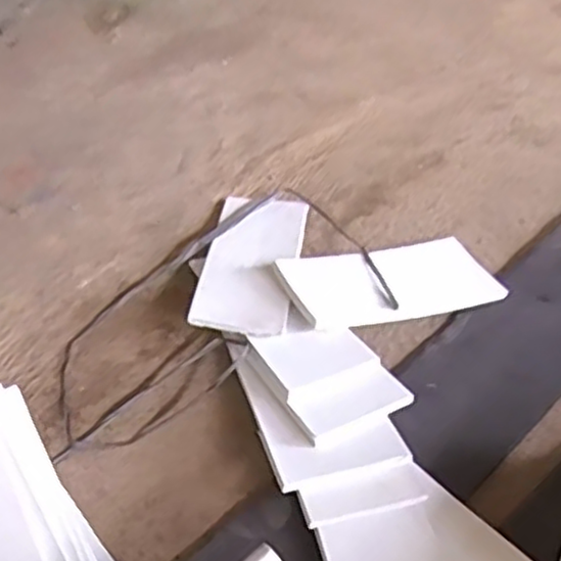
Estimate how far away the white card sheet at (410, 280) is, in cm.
94.9
